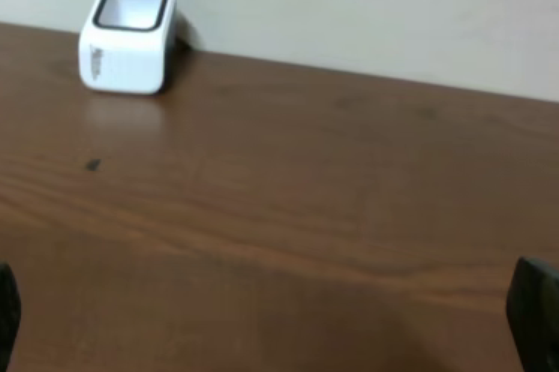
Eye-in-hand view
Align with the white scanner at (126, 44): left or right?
In this image, the white scanner at (126, 44) sits on the gripper's left.

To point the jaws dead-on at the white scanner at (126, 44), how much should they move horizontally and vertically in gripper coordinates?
The in-plane displacement from the gripper axis to the white scanner at (126, 44) amounts to 13.2 centimetres left and 5.4 centimetres down.

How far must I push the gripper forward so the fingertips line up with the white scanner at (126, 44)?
Only counting the approach direction, the white scanner at (126, 44) is forward of the fingertip plane by 40.0 centimetres.

